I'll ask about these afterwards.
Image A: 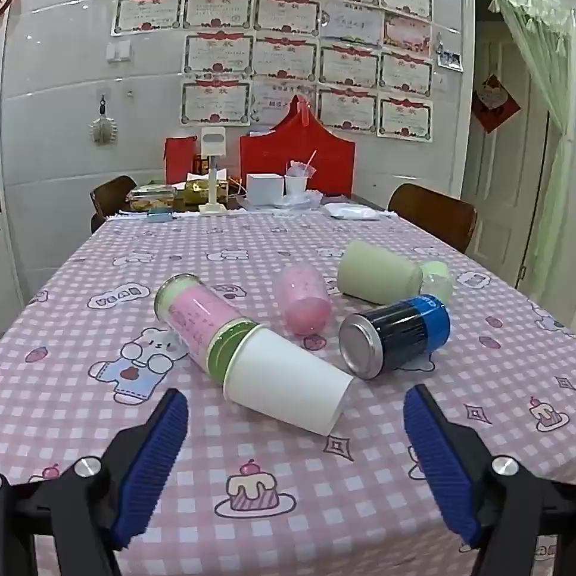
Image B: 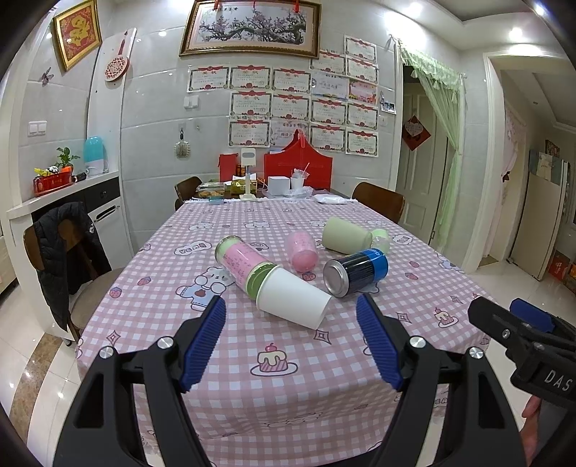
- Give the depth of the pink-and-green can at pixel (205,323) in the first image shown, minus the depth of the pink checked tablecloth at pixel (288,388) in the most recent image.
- 11.7 centimeters
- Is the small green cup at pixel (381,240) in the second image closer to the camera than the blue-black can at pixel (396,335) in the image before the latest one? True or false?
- false
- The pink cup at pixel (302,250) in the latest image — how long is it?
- about 8.9 centimeters
